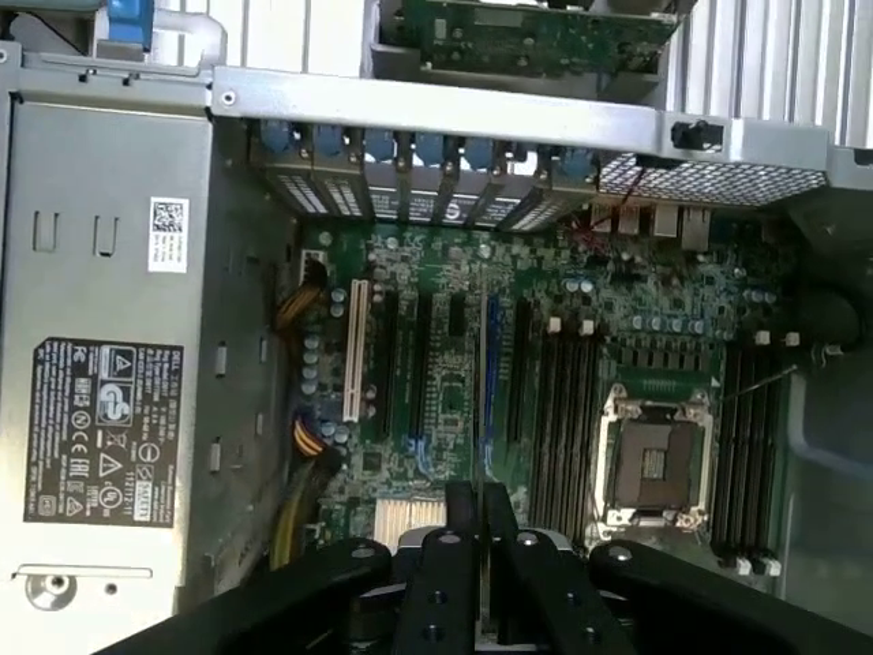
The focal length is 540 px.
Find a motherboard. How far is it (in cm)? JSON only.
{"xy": [595, 337], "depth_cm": 34.0}
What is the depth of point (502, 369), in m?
0.343
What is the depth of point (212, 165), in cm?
18.6
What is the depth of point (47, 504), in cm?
18.2
